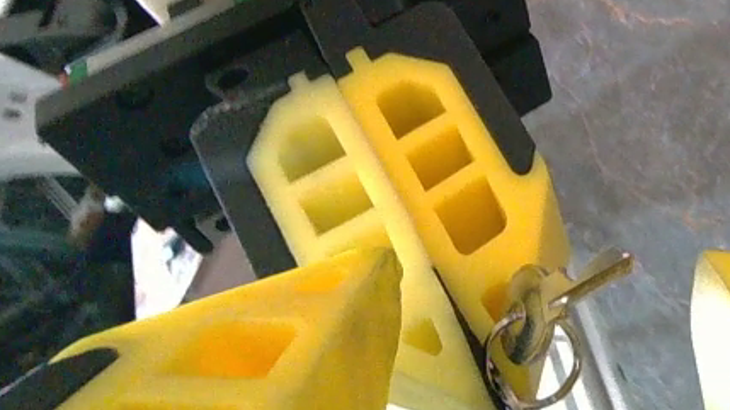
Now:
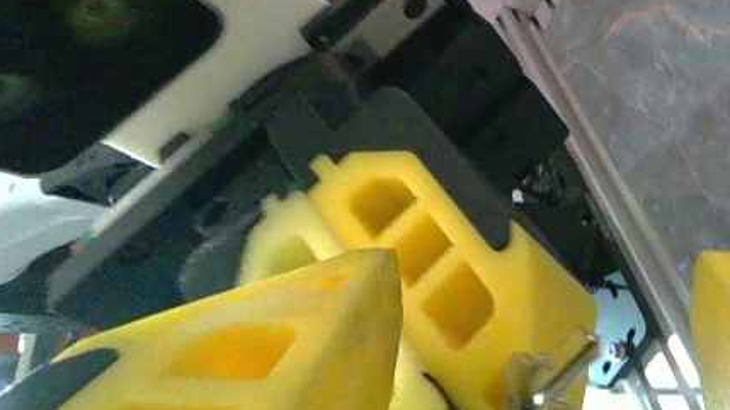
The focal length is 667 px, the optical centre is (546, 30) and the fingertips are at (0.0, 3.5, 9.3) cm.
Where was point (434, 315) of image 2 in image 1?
[446, 220]
